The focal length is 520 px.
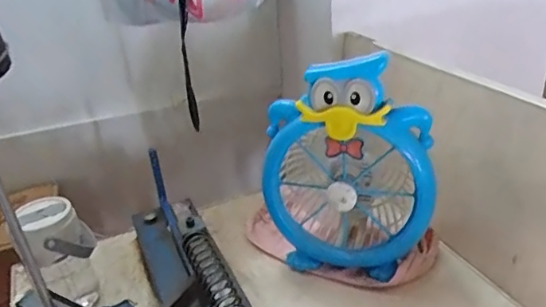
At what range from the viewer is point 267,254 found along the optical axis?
31.16 inches

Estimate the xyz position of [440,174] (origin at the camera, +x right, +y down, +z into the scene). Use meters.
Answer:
(0.243, 0.030, 0.751)

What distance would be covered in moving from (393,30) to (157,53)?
18.30 inches

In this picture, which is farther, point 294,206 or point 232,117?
point 232,117

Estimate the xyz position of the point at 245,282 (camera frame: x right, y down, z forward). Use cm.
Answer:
(-4.0, 18.7, 75.3)

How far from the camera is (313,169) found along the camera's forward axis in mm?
821

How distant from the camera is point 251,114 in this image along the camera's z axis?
133.9 centimetres

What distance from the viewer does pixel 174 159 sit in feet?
4.304

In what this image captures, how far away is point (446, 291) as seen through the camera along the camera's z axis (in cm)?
69.8

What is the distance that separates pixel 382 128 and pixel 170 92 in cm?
65.9

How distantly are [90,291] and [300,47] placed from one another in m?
0.637

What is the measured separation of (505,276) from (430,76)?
28.4cm

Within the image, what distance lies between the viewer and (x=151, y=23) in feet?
3.081

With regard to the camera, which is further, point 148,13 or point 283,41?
point 283,41

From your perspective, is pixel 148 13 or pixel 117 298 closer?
pixel 117 298

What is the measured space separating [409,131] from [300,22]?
1.628 feet

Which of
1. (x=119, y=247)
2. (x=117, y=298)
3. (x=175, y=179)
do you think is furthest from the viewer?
(x=175, y=179)

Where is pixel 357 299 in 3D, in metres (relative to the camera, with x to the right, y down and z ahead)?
(0.115, 0.198, 0.704)

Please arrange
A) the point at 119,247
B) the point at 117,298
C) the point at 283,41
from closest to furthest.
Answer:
the point at 117,298
the point at 119,247
the point at 283,41

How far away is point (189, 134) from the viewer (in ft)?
4.257

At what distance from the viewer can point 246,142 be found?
139.7 centimetres

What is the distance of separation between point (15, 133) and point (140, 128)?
0.278 metres

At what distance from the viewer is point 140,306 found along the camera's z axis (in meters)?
0.738
